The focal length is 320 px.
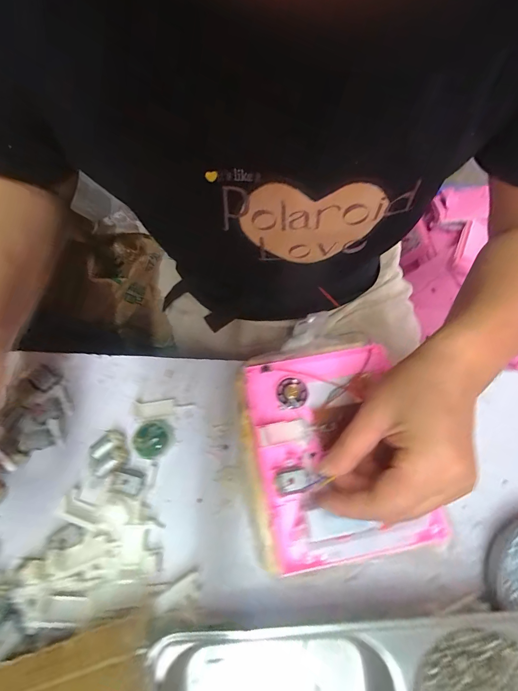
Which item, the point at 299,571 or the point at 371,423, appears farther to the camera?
the point at 299,571

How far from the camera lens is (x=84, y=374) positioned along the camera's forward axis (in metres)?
0.33

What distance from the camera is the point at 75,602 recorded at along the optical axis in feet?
0.81

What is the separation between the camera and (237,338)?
42.3 centimetres

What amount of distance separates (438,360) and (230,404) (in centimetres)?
19.0

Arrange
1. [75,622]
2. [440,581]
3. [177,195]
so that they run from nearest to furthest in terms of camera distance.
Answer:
[75,622]
[440,581]
[177,195]

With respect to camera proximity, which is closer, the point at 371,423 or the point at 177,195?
the point at 371,423

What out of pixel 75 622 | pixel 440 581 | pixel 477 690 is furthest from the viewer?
pixel 440 581

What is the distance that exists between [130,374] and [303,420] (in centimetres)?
18.4

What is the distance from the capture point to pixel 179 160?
24.36 inches

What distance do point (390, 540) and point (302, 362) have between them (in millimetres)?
153

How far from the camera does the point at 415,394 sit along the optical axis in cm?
20.2

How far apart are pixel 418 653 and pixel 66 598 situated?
259 millimetres

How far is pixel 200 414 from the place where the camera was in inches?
12.45

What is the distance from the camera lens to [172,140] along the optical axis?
59.5cm

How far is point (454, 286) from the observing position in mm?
688

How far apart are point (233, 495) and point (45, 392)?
20.5 cm

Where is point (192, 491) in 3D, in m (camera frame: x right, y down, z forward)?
(-0.060, 0.133, 0.290)

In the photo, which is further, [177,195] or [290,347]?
[177,195]

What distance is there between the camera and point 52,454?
0.29 m

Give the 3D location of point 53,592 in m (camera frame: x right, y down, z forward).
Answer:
(-0.156, 0.188, 0.242)

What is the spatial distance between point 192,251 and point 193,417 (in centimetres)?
49.2

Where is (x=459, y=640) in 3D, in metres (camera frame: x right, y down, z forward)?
(0.142, 0.210, 0.225)
